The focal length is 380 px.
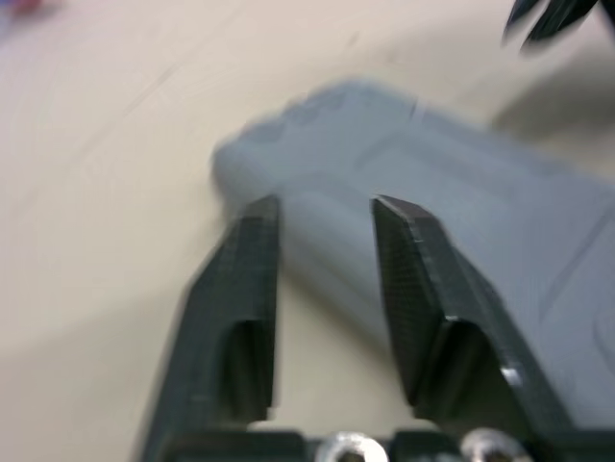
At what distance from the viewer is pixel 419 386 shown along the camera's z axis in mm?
68

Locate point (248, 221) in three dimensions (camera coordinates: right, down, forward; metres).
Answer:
(-0.012, -0.002, 0.076)

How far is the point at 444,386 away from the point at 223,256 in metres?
0.045

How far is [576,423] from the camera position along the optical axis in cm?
9.7

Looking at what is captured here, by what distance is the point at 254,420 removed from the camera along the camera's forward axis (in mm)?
68

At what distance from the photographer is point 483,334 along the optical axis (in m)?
0.056

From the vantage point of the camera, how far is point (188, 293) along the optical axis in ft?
0.210

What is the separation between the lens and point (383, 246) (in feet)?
0.279

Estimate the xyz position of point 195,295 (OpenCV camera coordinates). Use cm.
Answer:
(-1.9, 1.1, 6.2)

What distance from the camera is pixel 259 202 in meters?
0.089

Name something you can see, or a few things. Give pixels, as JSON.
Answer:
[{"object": "case", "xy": [461, 221]}]

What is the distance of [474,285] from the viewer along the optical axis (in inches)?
2.45
